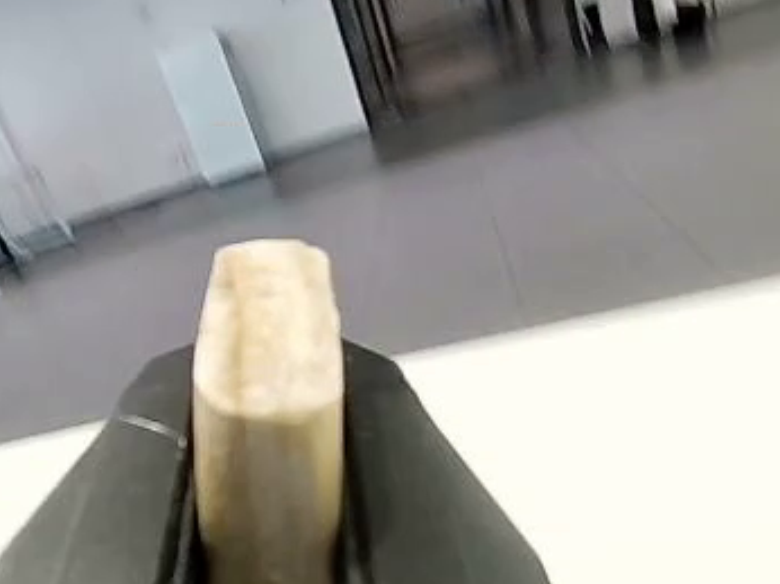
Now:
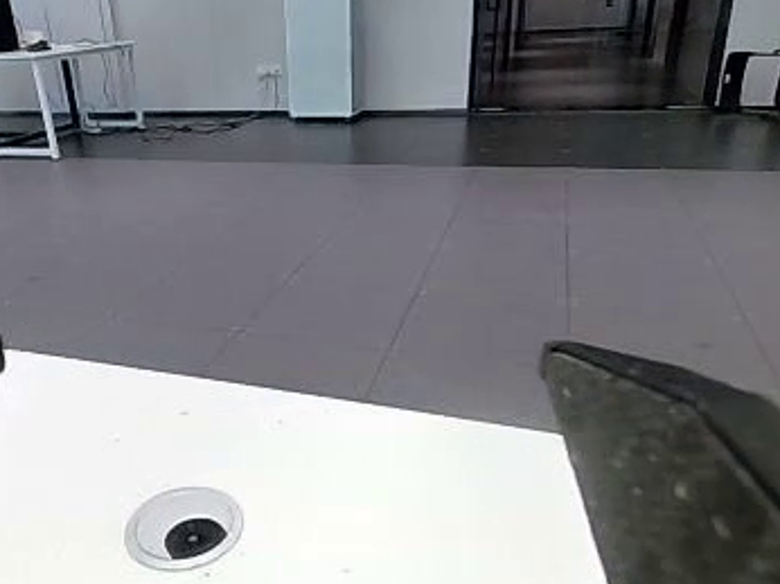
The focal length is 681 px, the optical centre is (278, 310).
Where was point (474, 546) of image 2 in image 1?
hidden
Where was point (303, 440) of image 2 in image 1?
hidden
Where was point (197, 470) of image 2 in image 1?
hidden
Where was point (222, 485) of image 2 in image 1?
hidden
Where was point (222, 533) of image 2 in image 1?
hidden
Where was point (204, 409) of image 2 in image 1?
hidden
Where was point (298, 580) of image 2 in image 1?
hidden
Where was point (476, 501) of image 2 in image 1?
hidden
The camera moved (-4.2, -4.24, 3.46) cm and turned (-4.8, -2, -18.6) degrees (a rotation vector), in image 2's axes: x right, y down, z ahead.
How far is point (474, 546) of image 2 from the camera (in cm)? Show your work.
In image 1: hidden, so can't triangulate
Depth ≈ 31.4 cm
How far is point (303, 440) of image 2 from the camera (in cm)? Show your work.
In image 1: hidden, so can't triangulate
Depth ≈ 39.9 cm
